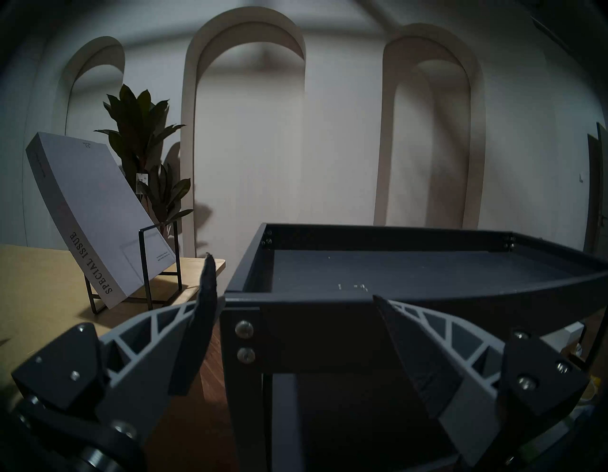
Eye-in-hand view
Find the depth of the spot at pixel (239, 184). (in feet) Round it.
5 ft
Depth order question: does the spot at pixel (455, 111) come after the spot at pixel (397, 258) going away from the camera? Yes or no?
yes
For this image, determine the depth of the spot at pixel (375, 61). (in feet) Round it.
4 ft
Is it more than 10 ft from the camera to the spot at pixel (330, 173)? Yes or no?
no
Which of these is closer to the viewer: the spot at pixel (244, 271) or the spot at pixel (444, 205)?
the spot at pixel (244, 271)
I want to know how far the spot at pixel (455, 111) is from the spot at pixel (397, 258). (in feet) Round it.
6 ft
